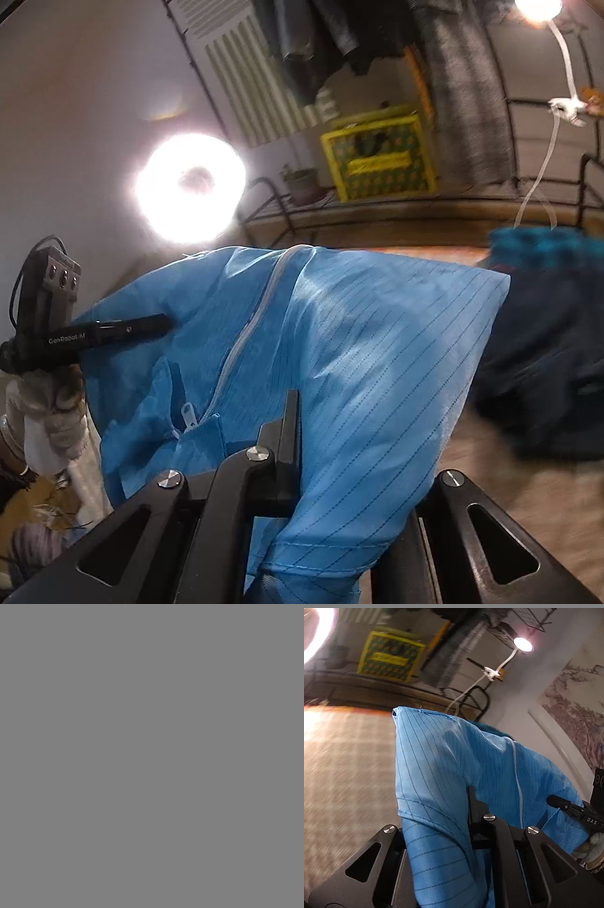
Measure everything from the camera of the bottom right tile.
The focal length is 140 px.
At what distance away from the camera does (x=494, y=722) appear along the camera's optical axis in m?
1.512

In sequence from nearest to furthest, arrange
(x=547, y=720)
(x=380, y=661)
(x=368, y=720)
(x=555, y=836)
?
(x=555, y=836) → (x=368, y=720) → (x=380, y=661) → (x=547, y=720)

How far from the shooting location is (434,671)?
2.264ft

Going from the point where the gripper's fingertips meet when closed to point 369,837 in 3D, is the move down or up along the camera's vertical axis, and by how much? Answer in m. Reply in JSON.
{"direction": "down", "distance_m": 0.105}

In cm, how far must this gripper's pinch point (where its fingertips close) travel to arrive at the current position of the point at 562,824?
18.8

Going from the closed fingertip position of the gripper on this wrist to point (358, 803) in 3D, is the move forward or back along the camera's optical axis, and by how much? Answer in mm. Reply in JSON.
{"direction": "forward", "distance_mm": 84}

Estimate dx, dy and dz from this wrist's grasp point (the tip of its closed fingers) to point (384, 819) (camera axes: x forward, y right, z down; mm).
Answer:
(95, -136, 82)

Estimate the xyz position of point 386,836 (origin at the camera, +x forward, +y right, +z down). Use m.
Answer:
(0.064, -0.038, 0.044)

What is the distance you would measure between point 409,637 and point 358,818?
918mm

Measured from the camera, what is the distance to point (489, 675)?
85.7cm

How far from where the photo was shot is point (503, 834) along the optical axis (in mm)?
64

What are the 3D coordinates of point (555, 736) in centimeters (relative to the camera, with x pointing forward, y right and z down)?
(92.0, 80.8, -17.2)

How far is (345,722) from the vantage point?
0.297 m

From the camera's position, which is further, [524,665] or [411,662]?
[524,665]

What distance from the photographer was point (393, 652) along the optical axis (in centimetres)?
59.4

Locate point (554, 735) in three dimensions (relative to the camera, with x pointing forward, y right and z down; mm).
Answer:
(928, 805, -175)

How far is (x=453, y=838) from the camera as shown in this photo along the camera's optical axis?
0.228 ft

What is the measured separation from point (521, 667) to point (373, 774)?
1653mm

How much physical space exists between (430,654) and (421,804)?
36.00 inches

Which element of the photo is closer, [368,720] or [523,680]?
[368,720]

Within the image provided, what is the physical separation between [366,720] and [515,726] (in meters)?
1.288

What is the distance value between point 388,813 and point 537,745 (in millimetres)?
1192

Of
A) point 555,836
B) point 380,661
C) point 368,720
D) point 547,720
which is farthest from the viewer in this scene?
point 547,720

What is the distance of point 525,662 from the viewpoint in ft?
3.795

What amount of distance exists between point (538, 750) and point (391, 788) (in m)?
1.144

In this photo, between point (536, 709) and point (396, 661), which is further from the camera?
point (536, 709)

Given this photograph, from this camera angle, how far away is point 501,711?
1433 mm
